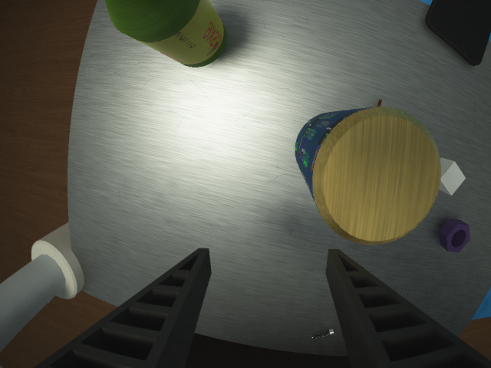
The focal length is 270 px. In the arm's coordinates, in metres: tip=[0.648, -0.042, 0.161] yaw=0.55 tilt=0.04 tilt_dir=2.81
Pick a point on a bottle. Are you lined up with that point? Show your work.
Bottle: at (173, 27)
Going straight down, the gripper lands at: (272, 191)
Offset right in the picture ~ -0.054 m
Offset up in the picture ~ 0.116 m
Picture right, in the arm's axes = (cos(yaw), sin(yaw)) = (cos(0.55), sin(0.55)) = (0.853, 0.523)
Picture up, in the arm's axes = (-sin(yaw), cos(yaw)) = (-0.523, 0.853)
Move = offset right * picture right + offset up * picture up = -0.054 * (0.853, 0.523) + 0.116 * (-0.523, 0.853) = (-0.107, 0.071) m
Goal = tip + move = (0.648, -0.042) + (-0.107, 0.071) = (0.541, 0.029) m
Length of the move = sqrt((-0.107)**2 + 0.071**2) = 0.128 m
Lined up (within 0.02 m)? 0.128 >= 0.02, so no
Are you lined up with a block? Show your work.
Block: at (450, 176)
Going straight down, the gripper lands at: (272, 191)
Offset right in the picture ~ 0.165 m
Offset up in the picture ~ 0.023 m
Picture right, in the arm's axes = (cos(yaw), sin(yaw)) = (cos(0.55), sin(0.55)) = (0.853, 0.523)
Picture up, in the arm's axes = (-sin(yaw), cos(yaw)) = (-0.523, 0.853)
Move = offset right * picture right + offset up * picture up = 0.165 * (0.853, 0.523) + 0.023 * (-0.523, 0.853) = (0.129, 0.106) m
Goal = tip + move = (0.648, -0.042) + (0.129, 0.106) = (0.777, 0.064) m
Length of the move = sqrt(0.129**2 + 0.106**2) = 0.167 m
Lined up (within 0.02 m)? 0.167 >= 0.02, so no
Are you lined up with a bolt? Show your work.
Bolt: at (324, 333)
Going straight down, the gripper lands at: (272, 191)
Offset right in the picture ~ 0.063 m
Offset up in the picture ~ -0.172 m
Picture right, in the arm's axes = (cos(yaw), sin(yaw)) = (cos(0.55), sin(0.55)) = (0.853, 0.523)
Picture up, in the arm's axes = (-sin(yaw), cos(yaw)) = (-0.523, 0.853)
Move = offset right * picture right + offset up * picture up = 0.063 * (0.853, 0.523) + (-0.172) * (-0.523, 0.853) = (0.144, -0.114) m
Goal = tip + move = (0.648, -0.042) + (0.144, -0.114) = (0.792, -0.156) m
Length of the move = sqrt(0.144**2 + (-0.114)**2) = 0.184 m
Lined up (within 0.02 m)? 0.184 >= 0.02, so no
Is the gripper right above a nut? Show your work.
Nut: at (459, 238)
Going straight down, the gripper lands at: (272, 191)
Offset right in the picture ~ 0.209 m
Offset up in the picture ~ -0.050 m
Picture right, in the arm's axes = (cos(yaw), sin(yaw)) = (cos(0.55), sin(0.55)) = (0.853, 0.523)
Picture up, in the arm's axes = (-sin(yaw), cos(yaw)) = (-0.523, 0.853)
Move = offset right * picture right + offset up * picture up = 0.209 * (0.853, 0.523) + (-0.050) * (-0.523, 0.853) = (0.204, 0.067) m
Goal = tip + move = (0.648, -0.042) + (0.204, 0.067) = (0.852, 0.025) m
Length of the move = sqrt(0.204**2 + 0.067**2) = 0.215 m
Lined up (within 0.02 m)? 0.215 >= 0.02, so no
